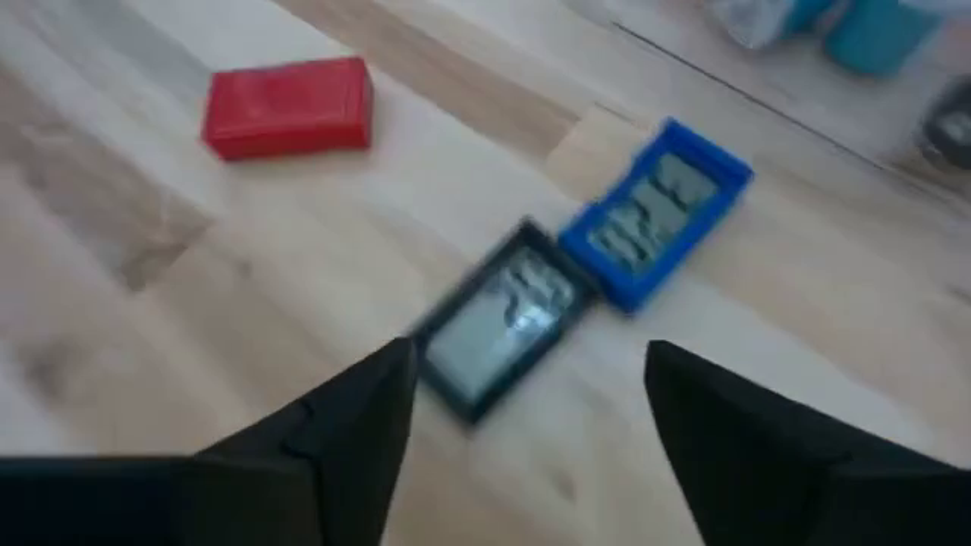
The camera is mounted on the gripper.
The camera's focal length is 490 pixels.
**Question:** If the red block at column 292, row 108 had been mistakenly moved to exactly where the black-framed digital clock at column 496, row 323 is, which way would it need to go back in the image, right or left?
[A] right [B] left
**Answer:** B

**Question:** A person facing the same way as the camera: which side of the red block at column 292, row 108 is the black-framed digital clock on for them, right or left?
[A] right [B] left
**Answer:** A

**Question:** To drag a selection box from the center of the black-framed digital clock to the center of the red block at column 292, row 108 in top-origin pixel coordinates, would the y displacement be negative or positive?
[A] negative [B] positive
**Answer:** A

